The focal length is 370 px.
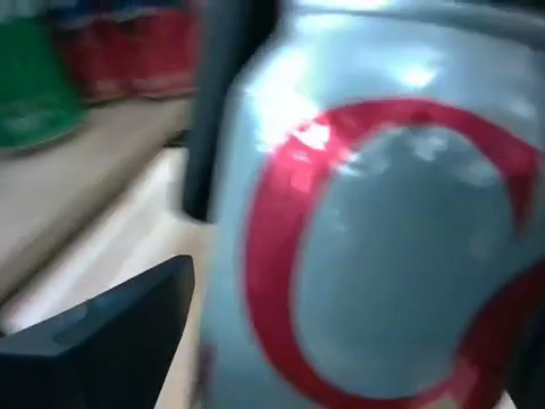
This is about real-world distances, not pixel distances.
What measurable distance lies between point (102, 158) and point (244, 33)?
17.1 centimetres

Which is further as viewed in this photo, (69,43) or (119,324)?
(69,43)

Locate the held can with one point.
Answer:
[404, 227]

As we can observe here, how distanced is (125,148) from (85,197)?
4.6 centimetres

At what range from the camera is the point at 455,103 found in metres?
0.048

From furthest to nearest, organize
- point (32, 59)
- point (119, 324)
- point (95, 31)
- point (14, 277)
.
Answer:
point (95, 31) > point (32, 59) > point (14, 277) > point (119, 324)

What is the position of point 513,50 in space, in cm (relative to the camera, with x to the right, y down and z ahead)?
(3.4, -2.1, 4.9)

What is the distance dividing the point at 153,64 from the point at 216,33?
0.710ft

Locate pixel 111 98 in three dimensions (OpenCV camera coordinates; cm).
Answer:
(-12.8, -8.5, 30.1)

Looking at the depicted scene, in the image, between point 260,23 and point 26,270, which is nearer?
point 260,23

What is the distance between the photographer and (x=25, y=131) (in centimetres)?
23.2

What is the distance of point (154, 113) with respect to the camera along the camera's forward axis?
268 mm

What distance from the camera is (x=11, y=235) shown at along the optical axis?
166mm

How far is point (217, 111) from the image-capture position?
75mm

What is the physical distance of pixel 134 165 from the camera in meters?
0.223

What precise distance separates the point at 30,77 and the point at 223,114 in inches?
8.17

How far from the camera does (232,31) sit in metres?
0.074

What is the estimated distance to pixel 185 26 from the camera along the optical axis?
0.261 m
